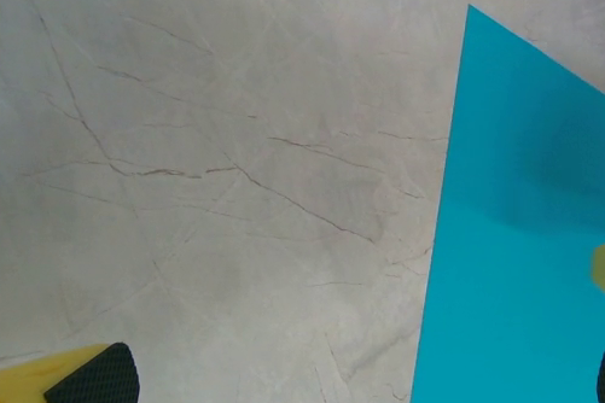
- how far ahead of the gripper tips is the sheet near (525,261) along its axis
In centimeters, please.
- Approx. 12.8 centimeters.
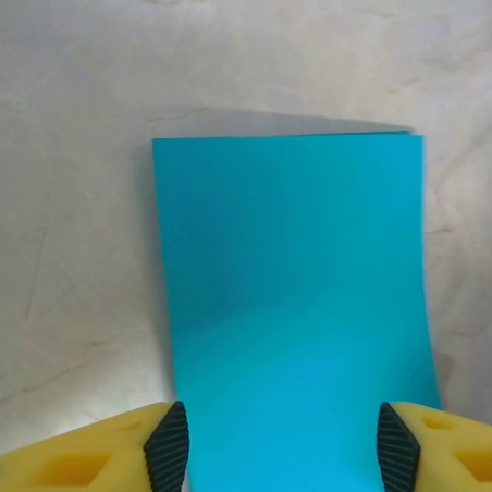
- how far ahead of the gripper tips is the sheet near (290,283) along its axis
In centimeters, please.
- Approx. 4.8 centimeters.
